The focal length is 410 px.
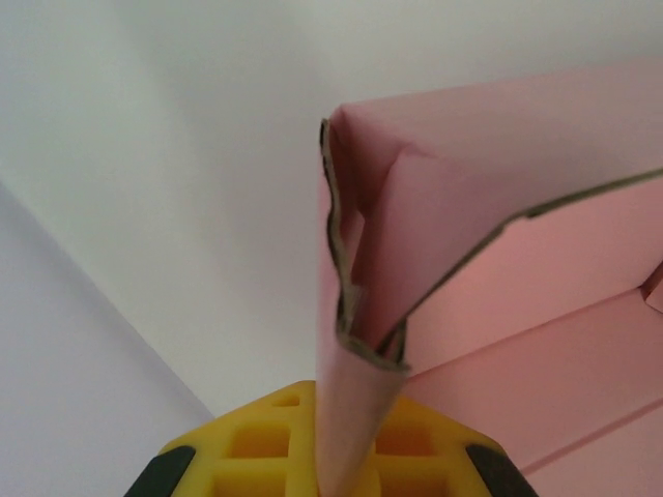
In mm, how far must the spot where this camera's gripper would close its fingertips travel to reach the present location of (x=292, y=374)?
293

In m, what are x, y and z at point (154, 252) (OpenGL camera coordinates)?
(-0.143, -0.003, -0.335)

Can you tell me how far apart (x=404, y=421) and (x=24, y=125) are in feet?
1.16

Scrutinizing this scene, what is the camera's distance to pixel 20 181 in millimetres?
350

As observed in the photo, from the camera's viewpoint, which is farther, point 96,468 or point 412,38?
point 96,468

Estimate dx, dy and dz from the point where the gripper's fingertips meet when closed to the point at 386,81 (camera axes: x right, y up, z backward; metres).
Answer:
(0.025, 0.110, -0.090)

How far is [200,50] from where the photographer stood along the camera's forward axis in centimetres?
20.8

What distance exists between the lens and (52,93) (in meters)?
0.27

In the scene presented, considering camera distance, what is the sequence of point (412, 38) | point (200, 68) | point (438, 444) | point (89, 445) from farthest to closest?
point (89, 445) > point (200, 68) > point (412, 38) > point (438, 444)

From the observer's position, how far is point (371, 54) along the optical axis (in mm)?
178

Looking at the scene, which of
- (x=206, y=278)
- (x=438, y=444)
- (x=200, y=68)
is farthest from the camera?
(x=206, y=278)

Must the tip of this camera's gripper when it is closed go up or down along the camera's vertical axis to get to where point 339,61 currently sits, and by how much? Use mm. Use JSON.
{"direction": "up", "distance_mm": 120}

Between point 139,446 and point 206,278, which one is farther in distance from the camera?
point 139,446

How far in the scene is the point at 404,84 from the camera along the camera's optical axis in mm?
180

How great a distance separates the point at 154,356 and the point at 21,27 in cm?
34.2

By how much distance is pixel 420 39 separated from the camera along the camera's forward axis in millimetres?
167

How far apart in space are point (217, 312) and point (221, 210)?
0.12m

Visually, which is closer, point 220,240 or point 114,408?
point 220,240

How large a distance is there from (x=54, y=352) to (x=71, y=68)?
1.063ft

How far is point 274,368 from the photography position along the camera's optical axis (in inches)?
14.90

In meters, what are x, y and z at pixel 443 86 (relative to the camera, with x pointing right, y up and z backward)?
(0.050, 0.070, -0.175)

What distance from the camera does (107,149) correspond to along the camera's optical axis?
0.924 feet

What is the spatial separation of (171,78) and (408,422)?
0.22 m

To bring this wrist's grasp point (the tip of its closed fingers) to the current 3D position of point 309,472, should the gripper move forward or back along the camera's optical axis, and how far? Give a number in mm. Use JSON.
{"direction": "back", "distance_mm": 37}

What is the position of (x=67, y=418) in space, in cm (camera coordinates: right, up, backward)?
(-28.9, -18.9, -44.7)

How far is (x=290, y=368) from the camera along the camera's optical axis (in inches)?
14.48

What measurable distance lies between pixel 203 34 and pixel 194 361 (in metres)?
0.34
